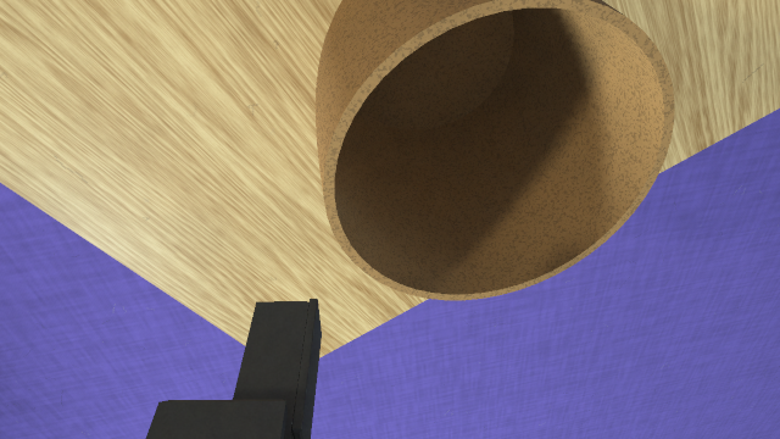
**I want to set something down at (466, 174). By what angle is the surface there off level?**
82°

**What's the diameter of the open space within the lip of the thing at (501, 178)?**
0.092 meters

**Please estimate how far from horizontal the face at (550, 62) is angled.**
79°

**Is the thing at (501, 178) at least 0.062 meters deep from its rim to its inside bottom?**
Yep

